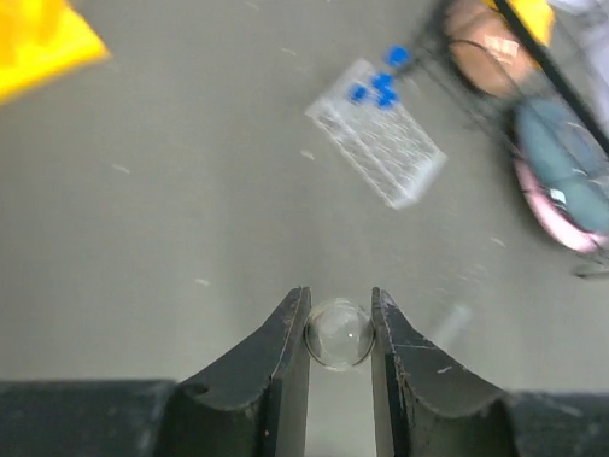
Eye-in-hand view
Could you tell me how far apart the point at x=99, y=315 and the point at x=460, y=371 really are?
318 mm
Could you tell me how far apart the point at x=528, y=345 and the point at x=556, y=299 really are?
91 mm
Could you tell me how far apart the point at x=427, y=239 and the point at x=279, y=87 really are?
224 mm
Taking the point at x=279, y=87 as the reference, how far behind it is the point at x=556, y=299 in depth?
147 mm
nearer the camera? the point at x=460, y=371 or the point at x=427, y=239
the point at x=460, y=371
